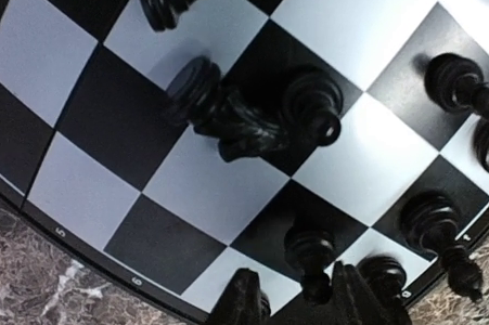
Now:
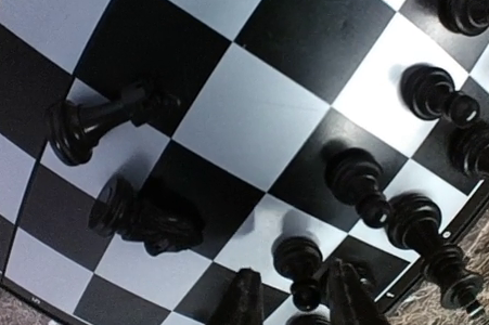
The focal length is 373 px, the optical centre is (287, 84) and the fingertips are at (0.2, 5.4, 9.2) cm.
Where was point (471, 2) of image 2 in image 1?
out of view
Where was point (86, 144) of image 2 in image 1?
[181, 4]
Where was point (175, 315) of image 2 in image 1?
[230, 252]
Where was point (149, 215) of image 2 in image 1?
[233, 104]
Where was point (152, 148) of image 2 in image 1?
[245, 28]
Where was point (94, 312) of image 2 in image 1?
[132, 246]
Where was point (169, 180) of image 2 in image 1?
[258, 69]
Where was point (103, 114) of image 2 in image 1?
out of view
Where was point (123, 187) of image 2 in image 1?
[209, 68]
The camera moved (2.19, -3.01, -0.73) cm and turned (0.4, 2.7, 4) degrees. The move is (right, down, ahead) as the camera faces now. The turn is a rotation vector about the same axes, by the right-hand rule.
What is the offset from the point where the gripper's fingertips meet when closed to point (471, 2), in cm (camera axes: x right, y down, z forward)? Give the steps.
Same point in image 1: out of view, so can't triangulate
Depth by eye ≈ 9.0 cm
Right of the camera ≈ 4.9 cm
Down from the camera ≈ -2.2 cm
From the fingertips = (right, down, depth) − fingertips = (4.9, -2.2, 9.0) − (0.2, 5.4, 9.2) = (4.7, -7.6, -0.2) cm
Between the fingers? no
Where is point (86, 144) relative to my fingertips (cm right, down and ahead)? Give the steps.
Same point in image 1: (181, 4)
Lens distortion: significant, but it mostly cancels in the depth
With the camera's turn undone = (181, 4) rotated by (-0.4, -2.7, -4) degrees = (157, 14)
Parallax in y = 14 − 144 = -130 px
Pixels from centre = 14 − 84 = -70 px
Depth = (focal length × move down − pixels from centre × move ahead) ÷ parallax = (373 × (-3.01) − (-70) × (-0.73)) ÷ (-130) = (-1122.73 − 51.1) ÷ (-130) = -1173.83 ÷ (-130) = 9.0 cm
Right of the camera ≈ -5.5 cm
Down from the camera ≈ 1.6 cm
From the fingertips = (right, down, depth) − fingertips = (-5.5, 1.6, 9.0) − (0.2, 5.4, 9.2) = (-5.7, -3.8, -0.2) cm
Between the fingers? no
